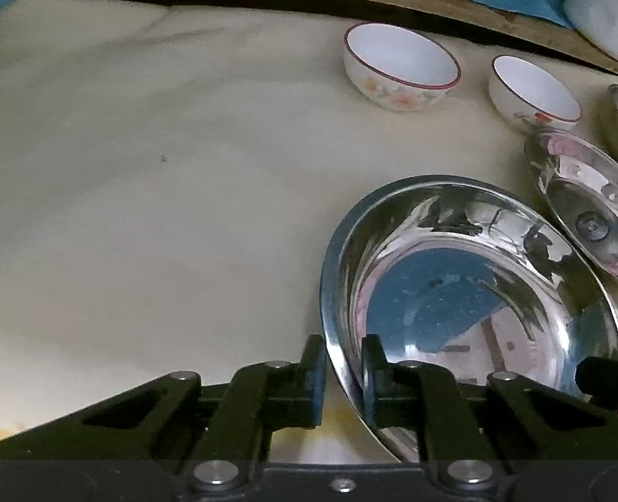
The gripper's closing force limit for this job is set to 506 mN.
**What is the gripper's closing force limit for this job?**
506 mN

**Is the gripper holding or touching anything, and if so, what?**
The gripper seems to have the rim of a large shiny metal basin between its fingers.

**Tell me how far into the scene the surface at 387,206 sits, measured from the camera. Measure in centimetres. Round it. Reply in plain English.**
Maybe 20 cm.

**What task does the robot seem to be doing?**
Picking up or placing a metal basin.

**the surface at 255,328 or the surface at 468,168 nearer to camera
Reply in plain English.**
It looks like the surface at 255,328 is nearer.

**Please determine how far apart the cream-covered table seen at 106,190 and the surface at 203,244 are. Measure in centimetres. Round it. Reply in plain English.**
Roughly 6 cm in a straight line.

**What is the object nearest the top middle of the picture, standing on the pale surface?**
It is a white bowl with a red rim and a floral pattern on the outside.

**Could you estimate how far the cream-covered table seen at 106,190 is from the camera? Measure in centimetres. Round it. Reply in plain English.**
I'd say 21 cm.

